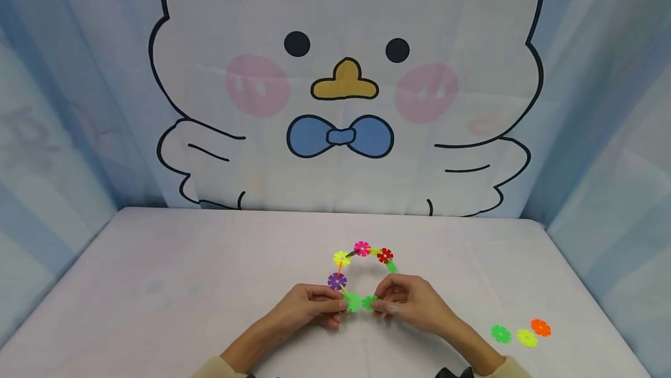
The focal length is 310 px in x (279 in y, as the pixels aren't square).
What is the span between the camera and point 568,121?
0.605m

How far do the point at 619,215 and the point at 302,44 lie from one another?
62.0 cm

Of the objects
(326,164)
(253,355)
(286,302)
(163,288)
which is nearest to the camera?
(253,355)

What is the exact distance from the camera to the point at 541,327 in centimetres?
53.0

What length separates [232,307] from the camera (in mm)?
525

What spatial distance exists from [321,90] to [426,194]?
354 mm

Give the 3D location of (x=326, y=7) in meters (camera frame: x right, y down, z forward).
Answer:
(-0.013, -0.305, 0.491)

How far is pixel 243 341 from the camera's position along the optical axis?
17.18 inches

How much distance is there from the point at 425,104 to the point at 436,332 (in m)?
0.427

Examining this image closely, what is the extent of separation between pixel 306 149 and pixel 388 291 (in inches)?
13.59

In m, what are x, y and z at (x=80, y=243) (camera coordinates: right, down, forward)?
(-0.481, 0.114, 0.606)

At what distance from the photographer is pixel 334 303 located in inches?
19.74

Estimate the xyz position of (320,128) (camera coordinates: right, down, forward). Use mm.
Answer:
(-28, -132, 633)

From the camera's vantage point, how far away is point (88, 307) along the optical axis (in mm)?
528

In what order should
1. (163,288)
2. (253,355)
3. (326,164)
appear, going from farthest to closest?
(326,164), (163,288), (253,355)

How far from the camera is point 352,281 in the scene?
1.973 feet

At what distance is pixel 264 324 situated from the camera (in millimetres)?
455

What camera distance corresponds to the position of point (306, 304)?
482mm

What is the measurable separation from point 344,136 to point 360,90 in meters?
0.105

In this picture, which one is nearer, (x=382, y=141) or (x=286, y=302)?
(x=286, y=302)

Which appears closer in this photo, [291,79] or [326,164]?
[291,79]

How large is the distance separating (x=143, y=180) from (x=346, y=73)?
50.7cm
